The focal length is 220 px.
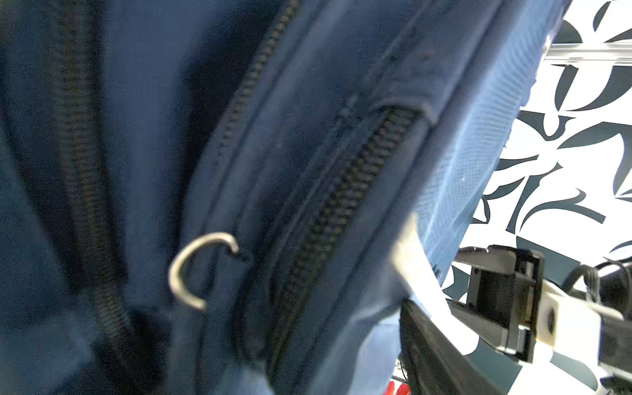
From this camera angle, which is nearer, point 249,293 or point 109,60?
point 109,60

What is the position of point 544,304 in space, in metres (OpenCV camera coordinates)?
(0.199, 0.096, 0.198)

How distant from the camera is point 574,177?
0.581 m

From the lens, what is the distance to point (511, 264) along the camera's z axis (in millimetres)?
216

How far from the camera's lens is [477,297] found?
0.238m

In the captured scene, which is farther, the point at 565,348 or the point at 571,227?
the point at 571,227

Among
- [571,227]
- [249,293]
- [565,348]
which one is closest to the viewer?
[249,293]

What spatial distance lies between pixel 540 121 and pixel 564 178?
0.159 m

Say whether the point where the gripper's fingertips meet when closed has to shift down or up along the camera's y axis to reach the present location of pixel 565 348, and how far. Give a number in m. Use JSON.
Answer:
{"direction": "down", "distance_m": 0.078}

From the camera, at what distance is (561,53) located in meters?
0.591

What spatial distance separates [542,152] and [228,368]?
86.4 cm

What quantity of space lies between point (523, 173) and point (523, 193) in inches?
2.16

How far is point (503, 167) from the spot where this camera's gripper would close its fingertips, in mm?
809

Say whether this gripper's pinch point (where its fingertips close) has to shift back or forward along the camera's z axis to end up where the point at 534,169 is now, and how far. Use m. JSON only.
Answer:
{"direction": "forward", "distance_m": 0.536}

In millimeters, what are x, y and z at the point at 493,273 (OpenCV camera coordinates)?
(180, 82, 233)

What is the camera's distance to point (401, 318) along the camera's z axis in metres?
0.091

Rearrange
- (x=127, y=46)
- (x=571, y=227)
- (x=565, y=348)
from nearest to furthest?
(x=127, y=46)
(x=565, y=348)
(x=571, y=227)

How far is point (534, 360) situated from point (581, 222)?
0.609m

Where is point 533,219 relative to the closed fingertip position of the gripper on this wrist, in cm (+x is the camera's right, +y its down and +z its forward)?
(59.8, 2.8, 53.2)

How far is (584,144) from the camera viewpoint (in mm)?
572

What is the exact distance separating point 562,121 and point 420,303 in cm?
82.1

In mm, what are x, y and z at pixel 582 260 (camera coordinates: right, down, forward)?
(666, 169, 565)

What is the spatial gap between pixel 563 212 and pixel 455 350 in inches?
31.52

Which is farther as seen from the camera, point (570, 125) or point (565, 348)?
point (570, 125)

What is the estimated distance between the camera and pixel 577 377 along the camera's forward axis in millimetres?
560

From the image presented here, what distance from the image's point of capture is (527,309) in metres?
0.204

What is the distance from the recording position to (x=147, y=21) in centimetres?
4.8
